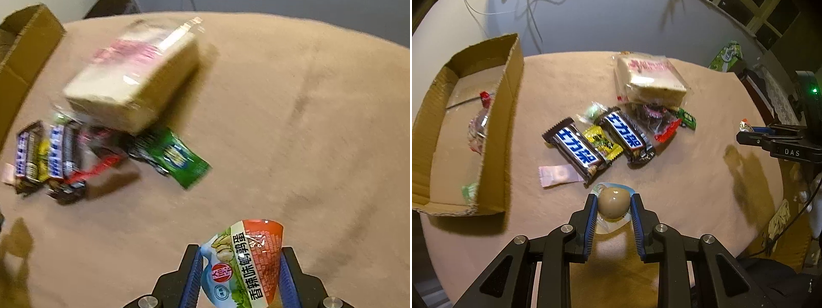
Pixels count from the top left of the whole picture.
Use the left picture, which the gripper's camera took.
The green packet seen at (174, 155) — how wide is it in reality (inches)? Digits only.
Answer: 1.2
